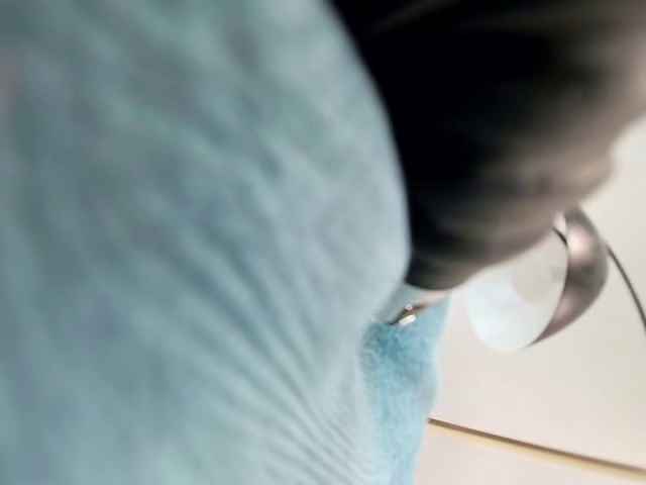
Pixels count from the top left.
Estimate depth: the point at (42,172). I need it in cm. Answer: 3.0 cm.
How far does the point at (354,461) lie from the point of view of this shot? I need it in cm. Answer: 6.9 cm.
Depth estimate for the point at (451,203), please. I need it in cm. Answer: 6.9 cm.
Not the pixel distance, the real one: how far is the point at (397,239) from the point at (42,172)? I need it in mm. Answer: 49 mm.
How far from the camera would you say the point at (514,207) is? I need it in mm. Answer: 61 mm.
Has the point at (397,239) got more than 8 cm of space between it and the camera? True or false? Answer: False.
